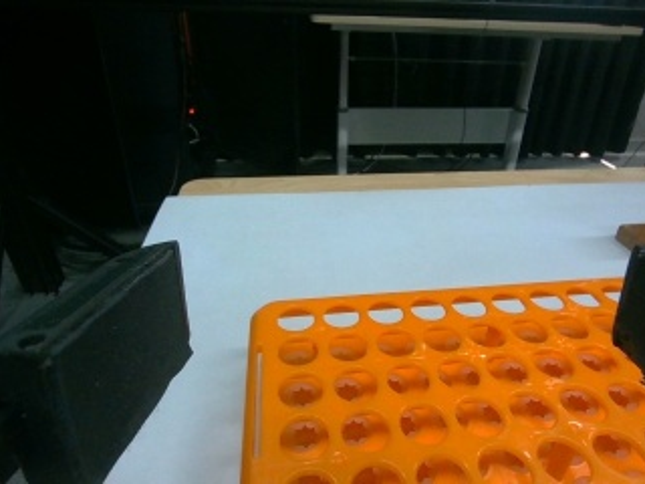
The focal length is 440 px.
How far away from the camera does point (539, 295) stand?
0.765ft

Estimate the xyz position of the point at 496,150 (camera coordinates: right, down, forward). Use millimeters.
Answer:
(948, -498, 2300)

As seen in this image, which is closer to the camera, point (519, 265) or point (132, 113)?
point (519, 265)

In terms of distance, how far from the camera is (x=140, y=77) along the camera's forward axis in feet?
4.222

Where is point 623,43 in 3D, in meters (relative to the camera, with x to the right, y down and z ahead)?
(1.572, -1.038, 2.142)

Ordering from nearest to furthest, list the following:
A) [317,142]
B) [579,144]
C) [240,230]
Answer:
[240,230]
[317,142]
[579,144]

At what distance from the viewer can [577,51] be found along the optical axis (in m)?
2.127

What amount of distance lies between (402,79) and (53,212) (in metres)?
1.498

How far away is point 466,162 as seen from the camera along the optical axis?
7.483ft

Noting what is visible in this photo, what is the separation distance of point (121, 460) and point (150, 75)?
1.305 meters

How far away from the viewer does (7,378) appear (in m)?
0.060

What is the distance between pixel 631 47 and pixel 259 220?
2633mm

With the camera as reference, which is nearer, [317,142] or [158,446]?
[158,446]

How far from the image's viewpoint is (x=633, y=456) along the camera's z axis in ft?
0.496

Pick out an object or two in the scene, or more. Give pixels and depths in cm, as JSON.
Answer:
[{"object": "rack", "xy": [476, 394], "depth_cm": 17.4}]

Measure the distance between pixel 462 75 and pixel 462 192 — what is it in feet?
5.973

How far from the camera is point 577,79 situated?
86.52 inches

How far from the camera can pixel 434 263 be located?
350 mm
